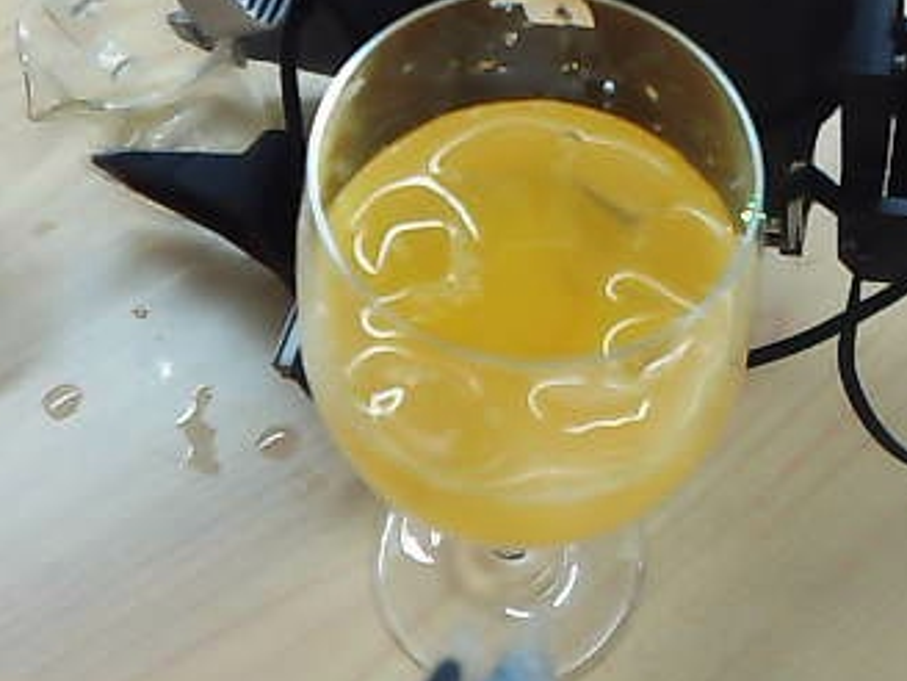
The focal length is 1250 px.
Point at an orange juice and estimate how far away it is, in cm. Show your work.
Position in the image: (526, 316)
Edge pixels: (525, 101), (525, 543)
Apparent size = 543 - 101 = 442 px
Real size ≈ 7.6 cm
Depth = focal length * real size / apparent size = 1250 * 7.6 / 442 = 21.5 cm
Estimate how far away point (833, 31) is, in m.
0.279
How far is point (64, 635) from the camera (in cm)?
32.8
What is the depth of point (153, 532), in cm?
34.3
